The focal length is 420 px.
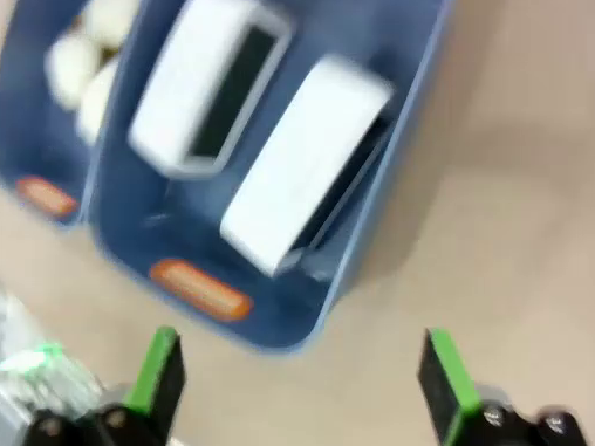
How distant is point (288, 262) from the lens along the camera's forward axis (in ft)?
0.93

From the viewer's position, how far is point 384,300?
1.061 ft

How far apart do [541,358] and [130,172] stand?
1.185 feet

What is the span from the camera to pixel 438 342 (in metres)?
0.14

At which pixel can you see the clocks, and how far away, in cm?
(211, 75), 27.4 cm

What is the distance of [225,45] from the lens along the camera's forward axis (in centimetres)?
26.6

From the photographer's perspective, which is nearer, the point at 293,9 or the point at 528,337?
the point at 528,337

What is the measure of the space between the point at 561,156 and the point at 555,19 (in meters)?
0.10

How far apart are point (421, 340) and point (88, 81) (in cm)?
37.1

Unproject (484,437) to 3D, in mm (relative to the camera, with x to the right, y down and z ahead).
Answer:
(51, 58, 98)

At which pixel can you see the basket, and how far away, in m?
[165,228], 0.386 m

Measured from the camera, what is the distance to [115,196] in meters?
0.32

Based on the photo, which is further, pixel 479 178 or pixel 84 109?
pixel 84 109

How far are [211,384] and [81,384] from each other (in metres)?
0.51

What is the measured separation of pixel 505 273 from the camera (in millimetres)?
284

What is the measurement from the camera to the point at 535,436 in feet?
0.32

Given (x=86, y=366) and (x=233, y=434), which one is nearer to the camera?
(x=233, y=434)

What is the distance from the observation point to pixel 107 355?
0.47 meters

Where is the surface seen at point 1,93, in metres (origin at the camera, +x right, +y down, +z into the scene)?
(-0.317, -0.142, 0.363)
